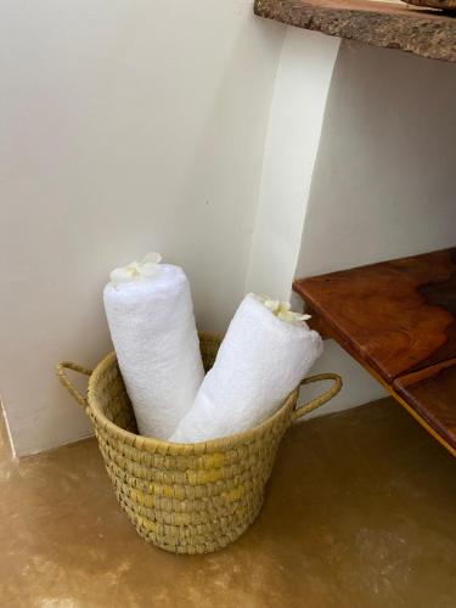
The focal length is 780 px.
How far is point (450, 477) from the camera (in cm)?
141.4
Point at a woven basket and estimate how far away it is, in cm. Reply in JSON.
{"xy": [184, 471], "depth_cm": 111.5}
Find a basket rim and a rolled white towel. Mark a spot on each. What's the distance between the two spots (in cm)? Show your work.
Basket rim: pixel (178, 445), depth ~ 108.4 cm
Rolled white towel: pixel (155, 342), depth ~ 119.5 cm
Difference in the image plane ~ 14.5 cm
Depth difference = 119.5 - 108.4 = 11.1 cm
Distance = sqrt(difference in the image plane**2 + depth difference**2) = sqrt(14.5**2 + 11.1**2) = 18.3 cm
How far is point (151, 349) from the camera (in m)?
1.197
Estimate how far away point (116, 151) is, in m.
1.165
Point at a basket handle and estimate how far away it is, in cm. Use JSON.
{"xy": [321, 398], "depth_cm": 117.0}
